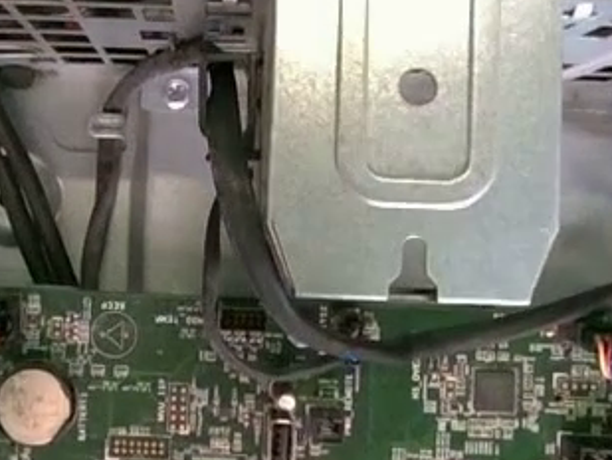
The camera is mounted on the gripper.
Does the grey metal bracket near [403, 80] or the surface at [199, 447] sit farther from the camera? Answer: Farther: the surface at [199, 447]
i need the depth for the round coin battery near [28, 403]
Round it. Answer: Around 0.20 meters.
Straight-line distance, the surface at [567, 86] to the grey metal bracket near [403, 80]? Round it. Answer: Roughly 0.12 meters in a straight line.
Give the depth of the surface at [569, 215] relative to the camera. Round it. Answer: The depth is 0.24 meters.
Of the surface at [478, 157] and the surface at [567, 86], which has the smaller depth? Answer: Pretty sure it's the surface at [478, 157].
